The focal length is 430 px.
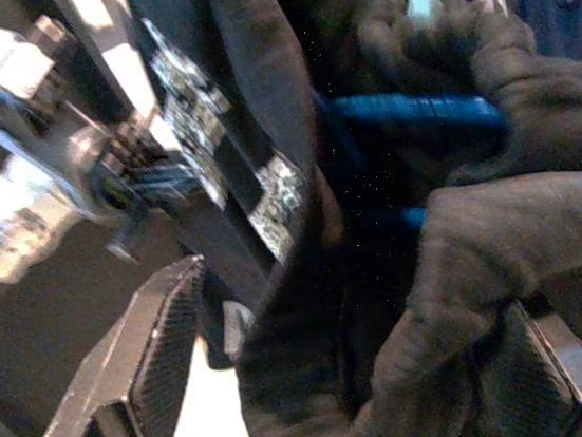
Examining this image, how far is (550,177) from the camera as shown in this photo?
83 millimetres

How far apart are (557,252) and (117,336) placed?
8.7 centimetres

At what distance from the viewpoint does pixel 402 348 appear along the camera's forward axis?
0.273 ft

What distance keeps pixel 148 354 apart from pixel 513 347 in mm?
69

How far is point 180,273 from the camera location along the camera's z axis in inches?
3.98

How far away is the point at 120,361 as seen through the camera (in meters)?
0.074

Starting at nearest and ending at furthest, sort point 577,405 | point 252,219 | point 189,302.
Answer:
point 577,405 → point 189,302 → point 252,219

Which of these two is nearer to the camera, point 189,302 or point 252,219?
point 189,302

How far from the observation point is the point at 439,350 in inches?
3.18

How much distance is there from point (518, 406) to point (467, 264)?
2.9 cm

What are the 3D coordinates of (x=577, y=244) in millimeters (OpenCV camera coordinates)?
(58, 5, 86)

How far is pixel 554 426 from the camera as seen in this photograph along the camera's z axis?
0.237 ft

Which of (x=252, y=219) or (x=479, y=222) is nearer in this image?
(x=479, y=222)

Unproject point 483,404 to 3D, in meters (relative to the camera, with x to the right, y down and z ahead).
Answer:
(0.045, 0.043, 0.099)

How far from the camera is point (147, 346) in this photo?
7.8 cm

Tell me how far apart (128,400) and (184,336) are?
24 mm

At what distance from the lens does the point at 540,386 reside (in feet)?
0.247
